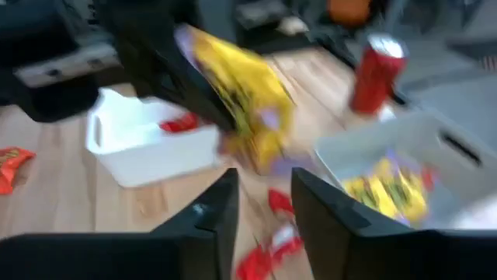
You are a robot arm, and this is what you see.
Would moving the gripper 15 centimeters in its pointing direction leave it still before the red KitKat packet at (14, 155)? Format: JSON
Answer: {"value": true}
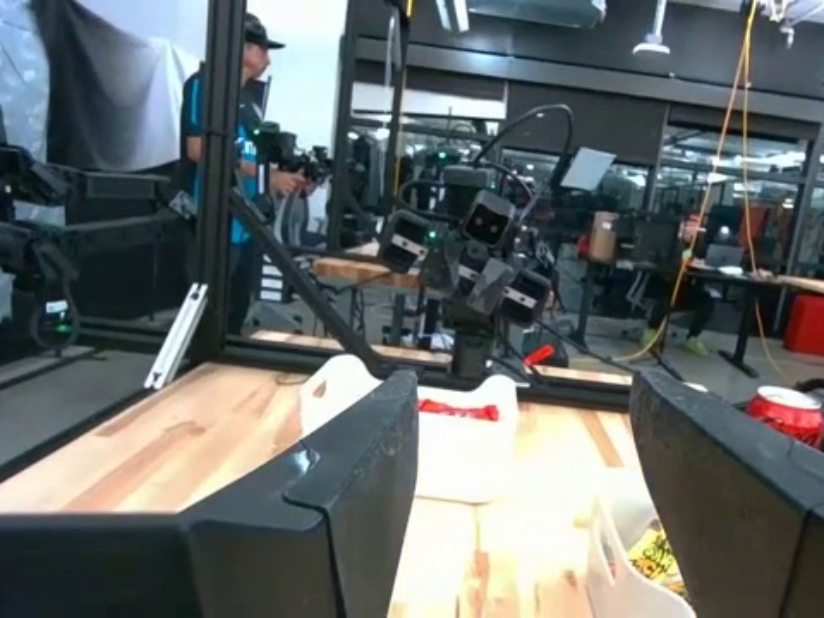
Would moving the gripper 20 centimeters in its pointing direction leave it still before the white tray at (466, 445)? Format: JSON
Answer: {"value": true}
